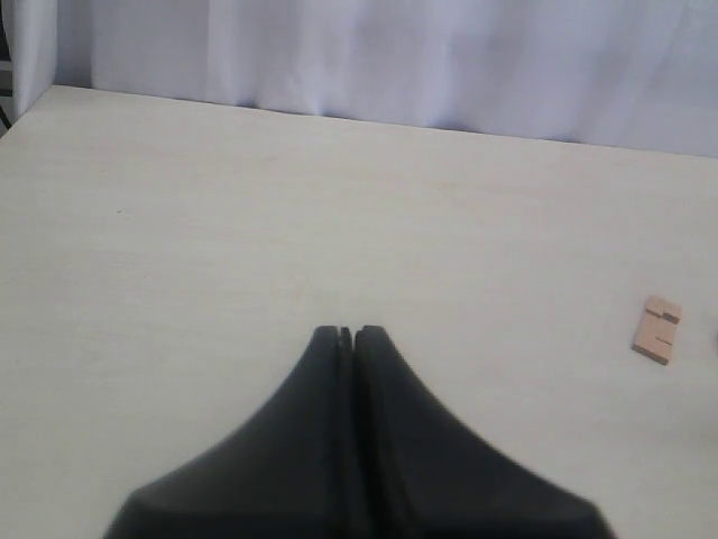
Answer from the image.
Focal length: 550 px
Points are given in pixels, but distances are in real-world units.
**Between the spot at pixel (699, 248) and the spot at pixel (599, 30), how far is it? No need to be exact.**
About 26 centimetres

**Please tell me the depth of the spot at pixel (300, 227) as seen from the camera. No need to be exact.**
About 47 centimetres

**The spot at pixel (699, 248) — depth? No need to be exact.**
About 52 centimetres

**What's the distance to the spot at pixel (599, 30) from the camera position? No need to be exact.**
About 62 centimetres

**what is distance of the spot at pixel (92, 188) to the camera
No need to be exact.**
About 49 centimetres

